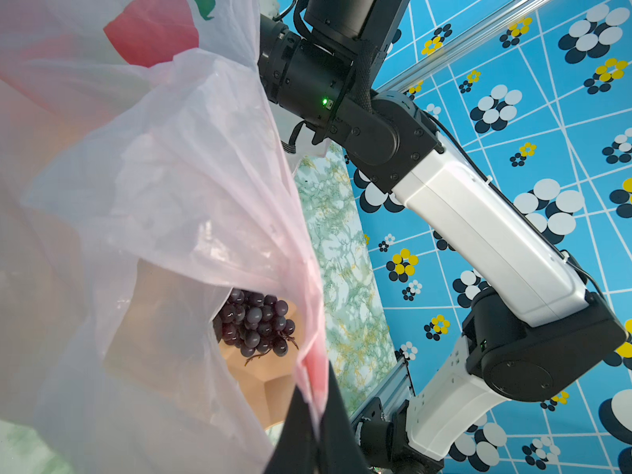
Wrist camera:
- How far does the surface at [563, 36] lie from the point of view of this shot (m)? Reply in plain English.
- The depth of the surface at [563, 36] is 0.587 metres.
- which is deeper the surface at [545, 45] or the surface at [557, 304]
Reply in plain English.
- Depth comparison of the surface at [545, 45] and the surface at [557, 304]: the farther is the surface at [545, 45].
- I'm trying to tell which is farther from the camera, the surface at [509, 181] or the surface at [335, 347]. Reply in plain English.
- When the surface at [509, 181] and the surface at [335, 347] are compared by camera distance, the farther is the surface at [509, 181].
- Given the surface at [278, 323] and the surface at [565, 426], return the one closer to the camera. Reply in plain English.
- Of the surface at [565, 426] and the surface at [278, 323], the one nearer the lens is the surface at [278, 323].
